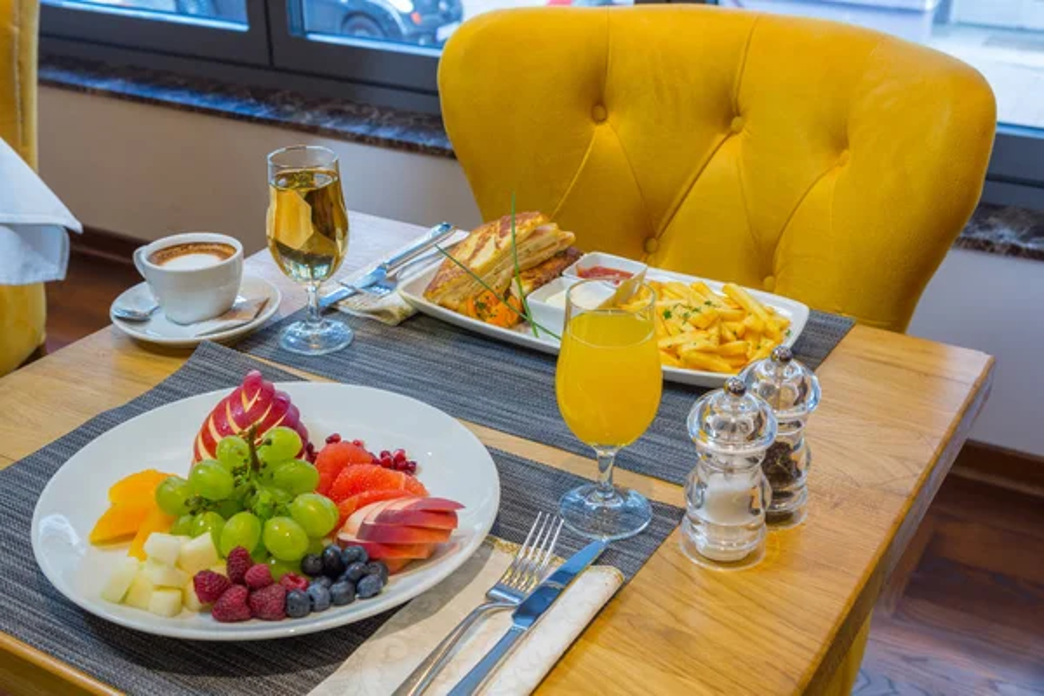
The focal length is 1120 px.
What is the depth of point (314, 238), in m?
1.197
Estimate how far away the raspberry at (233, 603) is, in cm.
77.8
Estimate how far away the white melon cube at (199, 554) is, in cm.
80.0
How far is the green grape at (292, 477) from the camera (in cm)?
85.4
